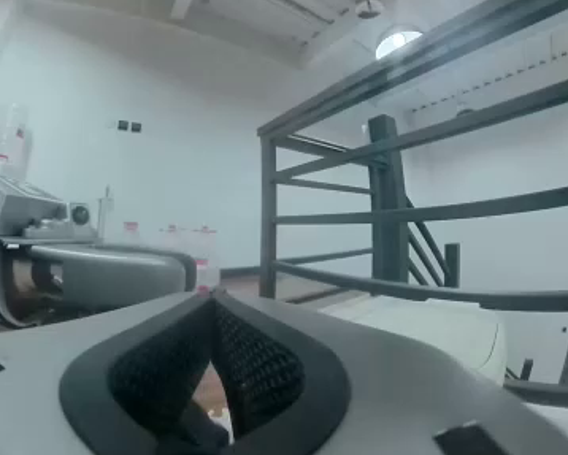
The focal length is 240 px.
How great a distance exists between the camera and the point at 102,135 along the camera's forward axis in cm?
173.3

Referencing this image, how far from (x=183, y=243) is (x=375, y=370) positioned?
234.2 cm

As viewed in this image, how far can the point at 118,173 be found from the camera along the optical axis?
1.850 meters

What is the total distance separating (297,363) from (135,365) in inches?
1.90

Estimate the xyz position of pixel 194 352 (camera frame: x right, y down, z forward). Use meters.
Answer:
(-0.036, 0.057, 0.100)

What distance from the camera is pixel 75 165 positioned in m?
1.595

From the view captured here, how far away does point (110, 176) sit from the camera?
5.922 ft

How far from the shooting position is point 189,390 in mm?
99

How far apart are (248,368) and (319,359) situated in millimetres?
35

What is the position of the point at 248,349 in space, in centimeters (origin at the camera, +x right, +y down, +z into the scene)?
(-1.2, 4.7, 9.2)

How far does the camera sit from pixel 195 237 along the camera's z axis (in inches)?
89.40

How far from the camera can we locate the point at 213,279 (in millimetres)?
2346

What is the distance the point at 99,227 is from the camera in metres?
1.743

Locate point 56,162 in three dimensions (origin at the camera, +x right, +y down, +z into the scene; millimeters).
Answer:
(-2030, -493, 1480)

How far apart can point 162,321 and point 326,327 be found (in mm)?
59

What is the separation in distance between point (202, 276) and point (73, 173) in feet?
5.217

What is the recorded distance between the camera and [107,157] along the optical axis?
177.8cm

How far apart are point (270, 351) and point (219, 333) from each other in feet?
0.118
